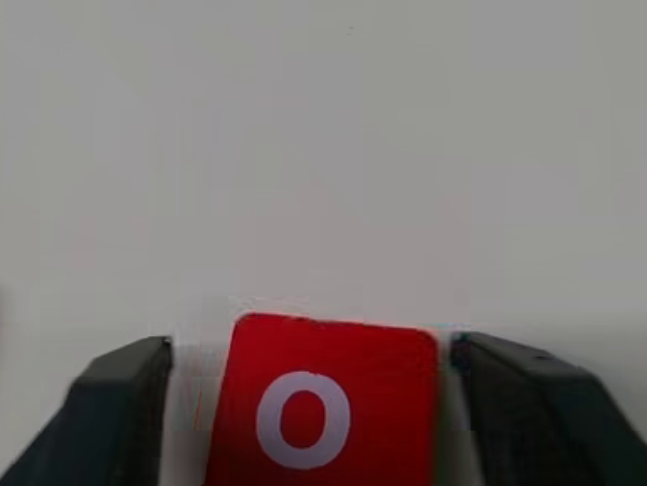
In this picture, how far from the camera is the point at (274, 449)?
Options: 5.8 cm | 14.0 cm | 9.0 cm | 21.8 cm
9.0 cm
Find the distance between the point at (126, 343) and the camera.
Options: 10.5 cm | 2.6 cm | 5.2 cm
10.5 cm
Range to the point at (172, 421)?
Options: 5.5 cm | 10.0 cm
10.0 cm
